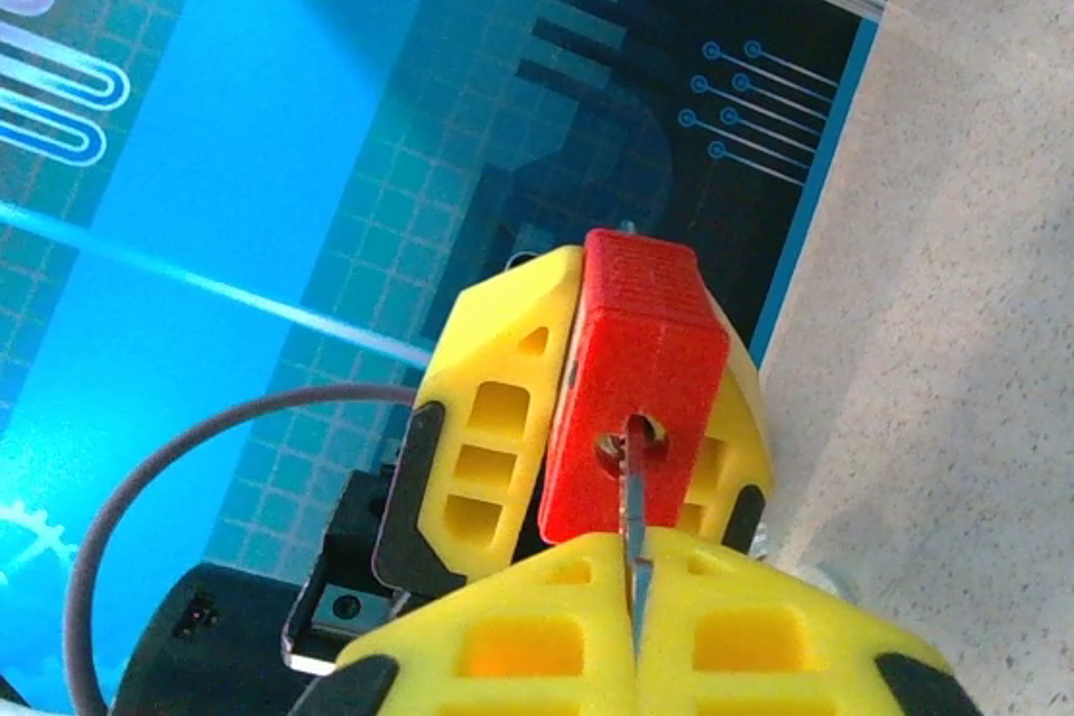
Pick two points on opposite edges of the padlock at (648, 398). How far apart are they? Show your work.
Physical span ≈ 2.1 cm
Opposite edges: (568, 384), (711, 410)
Span in pixels = √((711 - 568)² + (410 - 384)²) = 145 px
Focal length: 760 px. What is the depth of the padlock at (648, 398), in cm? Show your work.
Distance = focal length · physical span / span in pixels = 760 · 2.1 / 145 = 11.0 cm
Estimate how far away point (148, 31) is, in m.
0.68
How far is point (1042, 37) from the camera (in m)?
0.43
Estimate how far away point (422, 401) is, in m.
0.14
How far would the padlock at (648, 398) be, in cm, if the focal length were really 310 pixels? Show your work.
Distance = focal length · physical span / span in pixels = 310 · 2.1 / 145 = 4.5 cm
